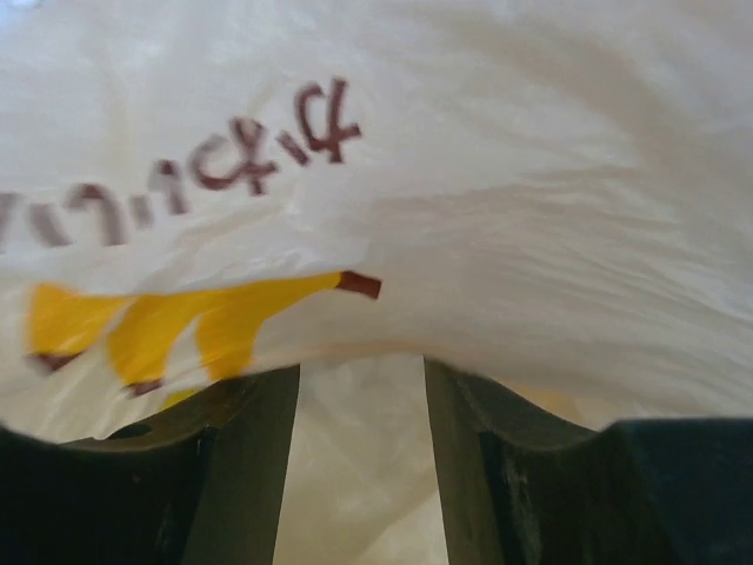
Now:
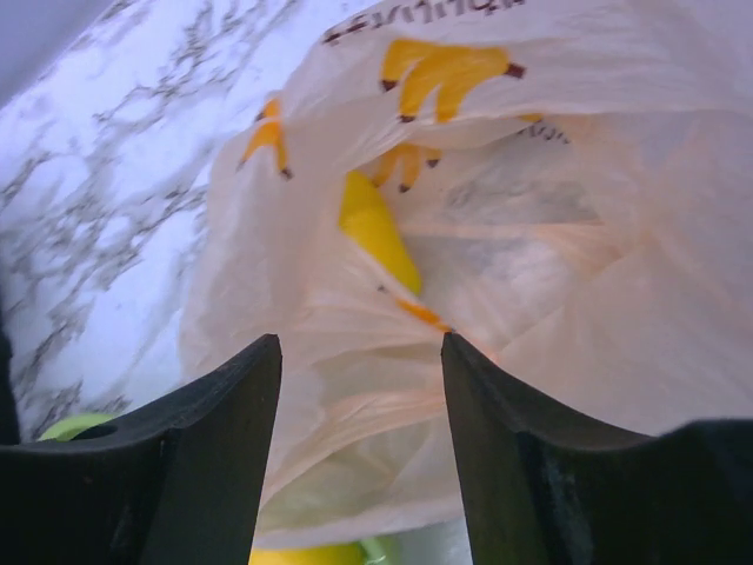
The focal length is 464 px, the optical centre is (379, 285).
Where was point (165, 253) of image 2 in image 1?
out of view
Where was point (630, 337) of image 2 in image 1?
hidden
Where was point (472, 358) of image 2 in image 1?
on the gripper
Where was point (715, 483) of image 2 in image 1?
on the gripper
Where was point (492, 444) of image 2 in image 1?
on the gripper
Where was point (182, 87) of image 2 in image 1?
out of view
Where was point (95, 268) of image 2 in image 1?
out of view
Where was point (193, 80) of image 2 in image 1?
out of view
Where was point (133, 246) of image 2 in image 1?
out of view
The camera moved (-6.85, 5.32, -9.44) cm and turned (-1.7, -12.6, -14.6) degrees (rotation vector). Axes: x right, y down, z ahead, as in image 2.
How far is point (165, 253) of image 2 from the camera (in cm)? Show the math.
In image 1: out of view, so can't triangulate
Estimated depth ≈ 38.9 cm
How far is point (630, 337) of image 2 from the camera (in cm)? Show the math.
In image 1: hidden, so can't triangulate
Estimated depth ≈ 22.1 cm
